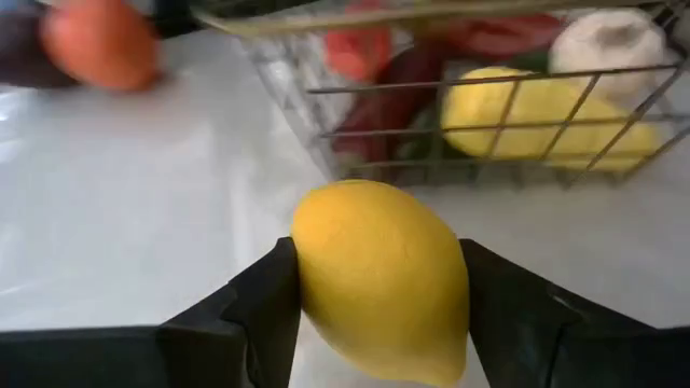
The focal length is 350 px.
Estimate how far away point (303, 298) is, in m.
0.094
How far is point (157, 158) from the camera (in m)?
0.237
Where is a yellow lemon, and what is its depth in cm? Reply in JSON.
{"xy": [382, 263], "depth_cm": 8.3}
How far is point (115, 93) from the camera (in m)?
0.285
